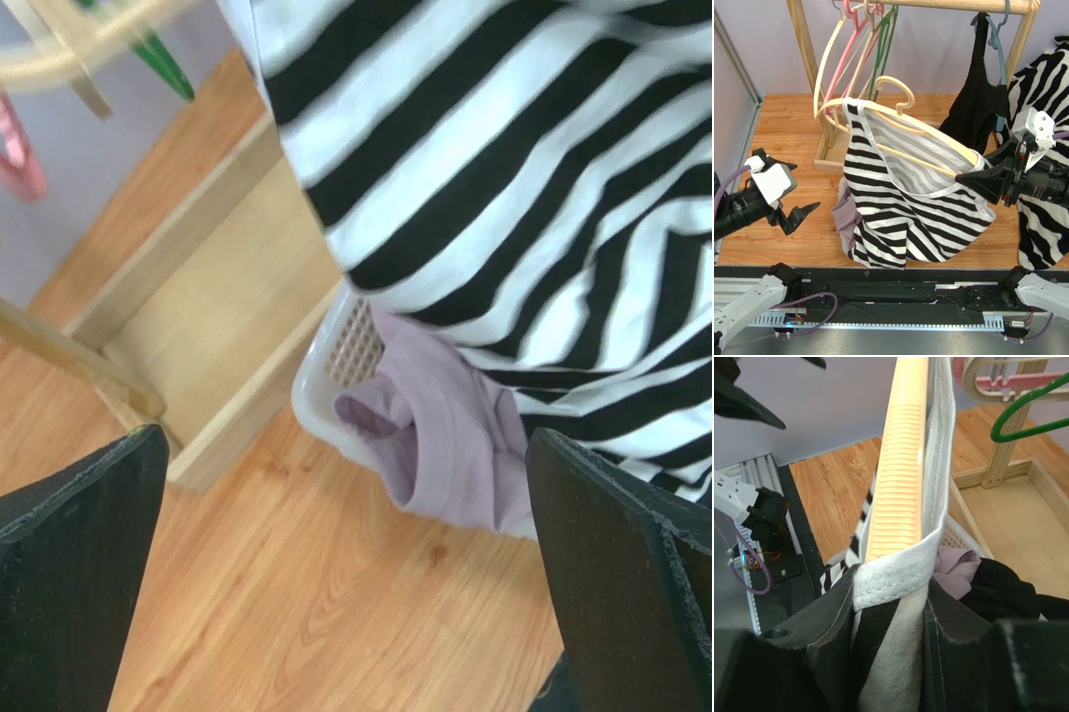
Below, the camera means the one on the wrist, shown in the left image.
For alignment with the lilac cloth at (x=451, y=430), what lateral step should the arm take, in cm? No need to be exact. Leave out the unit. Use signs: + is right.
6
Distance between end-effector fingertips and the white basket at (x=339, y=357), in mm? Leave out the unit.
373
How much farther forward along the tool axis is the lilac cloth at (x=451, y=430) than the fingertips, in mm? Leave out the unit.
142
